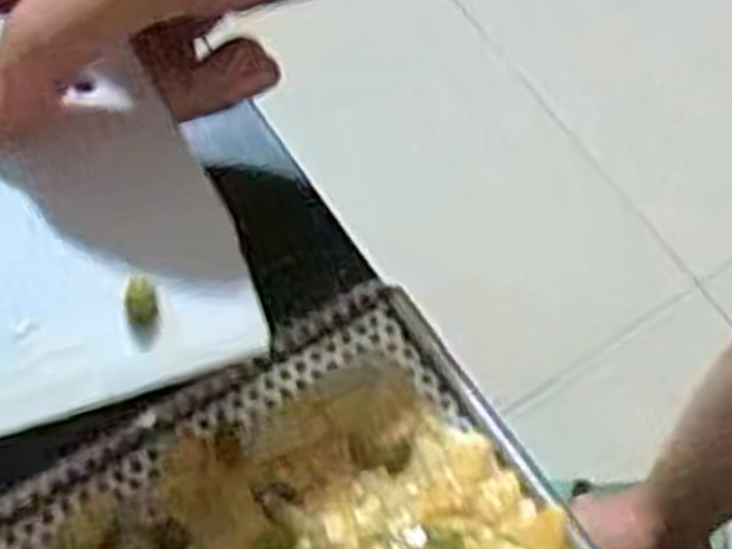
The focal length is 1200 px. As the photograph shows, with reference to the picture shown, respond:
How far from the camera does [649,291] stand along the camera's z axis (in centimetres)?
122.1

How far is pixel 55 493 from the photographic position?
306 mm

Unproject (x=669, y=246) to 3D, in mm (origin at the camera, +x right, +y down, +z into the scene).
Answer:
(307, -30, 1222)

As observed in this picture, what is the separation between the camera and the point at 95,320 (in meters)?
0.266

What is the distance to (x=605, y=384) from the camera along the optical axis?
3.960 feet

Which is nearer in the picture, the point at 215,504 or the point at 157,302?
the point at 157,302

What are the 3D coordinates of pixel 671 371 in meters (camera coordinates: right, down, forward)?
(0.309, 0.096, 1.237)

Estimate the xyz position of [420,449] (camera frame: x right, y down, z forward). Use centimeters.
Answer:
(1.4, 4.5, 31.7)

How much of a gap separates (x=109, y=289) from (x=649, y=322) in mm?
1016

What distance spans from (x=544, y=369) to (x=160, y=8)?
0.957 metres

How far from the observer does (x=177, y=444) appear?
12.41 inches

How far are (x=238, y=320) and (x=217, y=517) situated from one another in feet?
0.194

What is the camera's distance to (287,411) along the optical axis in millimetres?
321

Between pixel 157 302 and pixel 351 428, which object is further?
pixel 351 428

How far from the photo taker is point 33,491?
1.001 ft

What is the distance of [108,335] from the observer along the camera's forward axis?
10.48 inches

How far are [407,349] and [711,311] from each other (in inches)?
38.34

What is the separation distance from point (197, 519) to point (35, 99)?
0.372 ft

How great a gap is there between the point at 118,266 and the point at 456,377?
0.105 m

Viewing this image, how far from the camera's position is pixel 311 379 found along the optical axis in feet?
1.073
